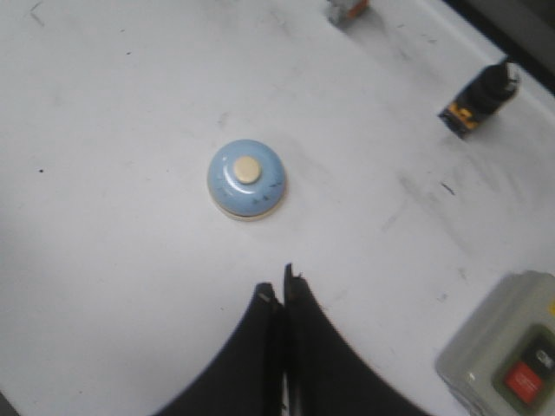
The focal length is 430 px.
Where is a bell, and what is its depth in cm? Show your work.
Pixel: (247, 179)
Edge pixels: (247, 139), (247, 219)
Size in the image = 219 - 139 = 80 px
True size: about 6.0 cm
Depth = focal length * true size / size in the image = 430 * 6.0 / 80 = 32.2 cm
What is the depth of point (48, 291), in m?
0.312
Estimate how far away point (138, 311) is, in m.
0.314
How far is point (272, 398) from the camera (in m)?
0.067
